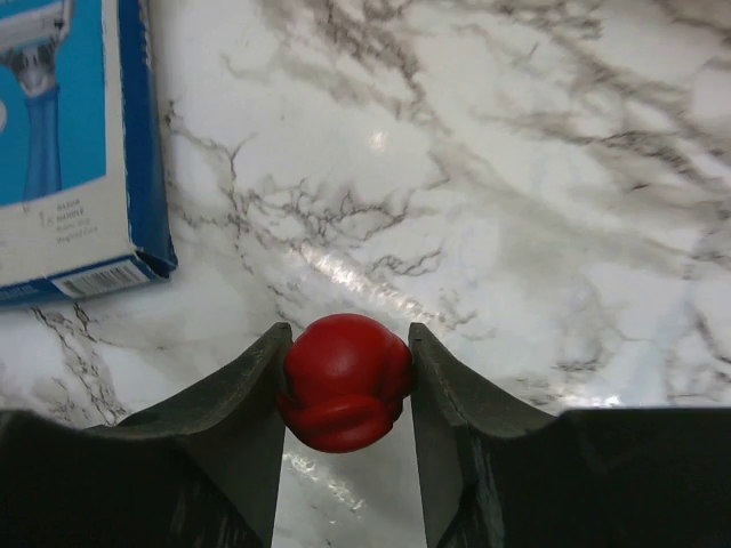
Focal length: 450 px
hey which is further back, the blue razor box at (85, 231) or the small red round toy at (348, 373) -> the blue razor box
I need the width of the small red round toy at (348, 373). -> roughly 3.2 cm
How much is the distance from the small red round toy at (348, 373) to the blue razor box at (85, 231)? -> roughly 16.0 cm
